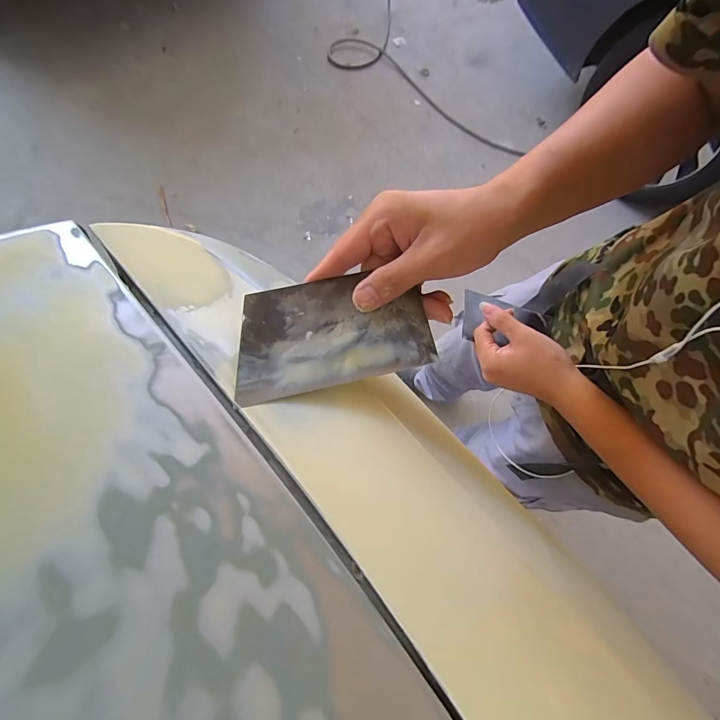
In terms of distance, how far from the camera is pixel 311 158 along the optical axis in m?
1.561

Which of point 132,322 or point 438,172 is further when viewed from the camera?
point 438,172

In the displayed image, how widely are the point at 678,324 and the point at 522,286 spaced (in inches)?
13.22

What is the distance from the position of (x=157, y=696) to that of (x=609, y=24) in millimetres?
1991

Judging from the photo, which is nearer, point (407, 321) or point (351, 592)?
point (351, 592)

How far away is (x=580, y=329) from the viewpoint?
45.0cm

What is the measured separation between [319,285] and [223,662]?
21.8 centimetres

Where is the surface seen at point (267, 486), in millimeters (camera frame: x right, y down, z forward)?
(-54, 74, 219)

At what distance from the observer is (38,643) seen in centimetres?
18.4

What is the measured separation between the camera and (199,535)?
0.206m

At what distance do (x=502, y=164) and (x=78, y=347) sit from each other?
1872 mm

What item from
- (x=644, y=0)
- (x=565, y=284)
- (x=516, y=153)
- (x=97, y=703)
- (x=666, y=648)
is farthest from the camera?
(x=516, y=153)

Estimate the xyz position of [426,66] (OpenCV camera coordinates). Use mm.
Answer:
(324, -1431, 1843)

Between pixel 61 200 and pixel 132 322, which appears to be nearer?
pixel 132 322

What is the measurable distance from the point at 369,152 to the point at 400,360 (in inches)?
63.84

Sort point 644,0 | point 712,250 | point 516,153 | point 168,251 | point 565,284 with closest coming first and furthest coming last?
point 712,250, point 168,251, point 565,284, point 644,0, point 516,153

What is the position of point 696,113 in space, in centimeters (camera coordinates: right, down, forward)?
(25.5, -18.7, 28.6)

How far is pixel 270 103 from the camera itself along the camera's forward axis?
1.544 m

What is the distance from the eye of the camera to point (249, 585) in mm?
198

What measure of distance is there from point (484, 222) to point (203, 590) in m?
0.268

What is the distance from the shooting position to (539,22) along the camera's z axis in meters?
1.276

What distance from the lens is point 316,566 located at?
205 mm

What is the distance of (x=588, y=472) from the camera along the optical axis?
0.455 meters
